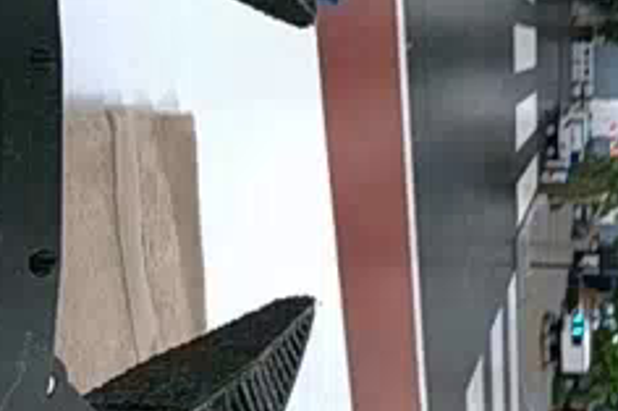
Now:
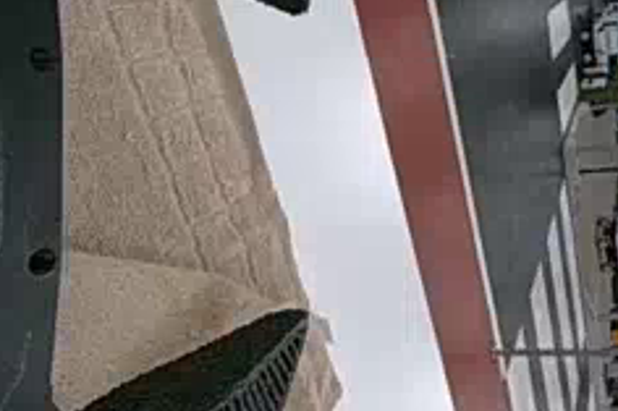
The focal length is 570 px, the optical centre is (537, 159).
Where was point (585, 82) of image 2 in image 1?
[545, 175]
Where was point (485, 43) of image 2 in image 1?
[452, 128]
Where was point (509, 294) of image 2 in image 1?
[444, 391]
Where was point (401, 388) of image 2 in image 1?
out of view
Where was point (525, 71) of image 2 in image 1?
[487, 158]
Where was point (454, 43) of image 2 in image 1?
[421, 127]
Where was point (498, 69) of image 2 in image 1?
[462, 156]
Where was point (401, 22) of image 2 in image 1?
[371, 103]
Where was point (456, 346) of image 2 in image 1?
out of view
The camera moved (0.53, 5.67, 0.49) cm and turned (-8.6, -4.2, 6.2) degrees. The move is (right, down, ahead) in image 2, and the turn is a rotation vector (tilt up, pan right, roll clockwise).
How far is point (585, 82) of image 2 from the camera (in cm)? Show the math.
Match in image 1: (545, 175)
Lens distortion: small
Without the rotation = (545, 175) rotated by (8.6, 4.2, -6.2) degrees = (584, 86)
Shift in y = 86 − 82 = 4 px, too small to triangulate
Depth ≈ 938.5 cm
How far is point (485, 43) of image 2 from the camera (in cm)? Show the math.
Match in image 1: (452, 128)
Lens distortion: small
Without the rotation = (452, 128) rotated by (8.6, 4.2, -6.2) degrees = (486, 49)
Shift in y = 49 − 43 = 6 px, too small to triangulate
Depth ≈ 405.4 cm
